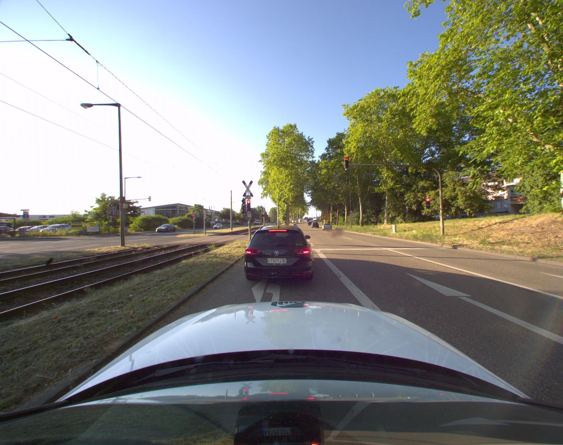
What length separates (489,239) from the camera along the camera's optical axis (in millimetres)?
11527

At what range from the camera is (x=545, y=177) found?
49.1 ft

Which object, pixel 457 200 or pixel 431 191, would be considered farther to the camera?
pixel 431 191

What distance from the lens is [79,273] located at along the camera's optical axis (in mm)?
7311

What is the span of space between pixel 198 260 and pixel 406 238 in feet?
51.1

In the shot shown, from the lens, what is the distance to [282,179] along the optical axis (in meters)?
35.3

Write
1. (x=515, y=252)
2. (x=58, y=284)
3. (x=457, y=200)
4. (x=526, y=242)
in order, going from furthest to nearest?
1. (x=457, y=200)
2. (x=526, y=242)
3. (x=515, y=252)
4. (x=58, y=284)

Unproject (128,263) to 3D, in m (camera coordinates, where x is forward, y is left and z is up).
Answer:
(8.44, 6.01, -1.59)

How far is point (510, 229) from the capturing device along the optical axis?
484 inches

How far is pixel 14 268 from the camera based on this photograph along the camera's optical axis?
8.24 meters

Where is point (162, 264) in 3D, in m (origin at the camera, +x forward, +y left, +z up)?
(8.21, 4.57, -1.60)

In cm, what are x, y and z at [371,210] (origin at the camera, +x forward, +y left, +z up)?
(4991, -2144, 281)

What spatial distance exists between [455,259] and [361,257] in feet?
11.4

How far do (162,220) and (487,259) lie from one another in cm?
5630

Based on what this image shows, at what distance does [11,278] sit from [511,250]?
18999mm

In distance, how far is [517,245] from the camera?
377 inches

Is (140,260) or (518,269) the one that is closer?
(518,269)

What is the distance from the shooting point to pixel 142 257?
10.9m

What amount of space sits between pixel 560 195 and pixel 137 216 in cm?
5381

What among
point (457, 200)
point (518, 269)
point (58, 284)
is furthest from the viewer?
point (457, 200)

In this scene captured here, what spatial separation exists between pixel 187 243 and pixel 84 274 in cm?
991

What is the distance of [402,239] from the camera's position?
16.9 m

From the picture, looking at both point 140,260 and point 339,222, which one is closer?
point 140,260
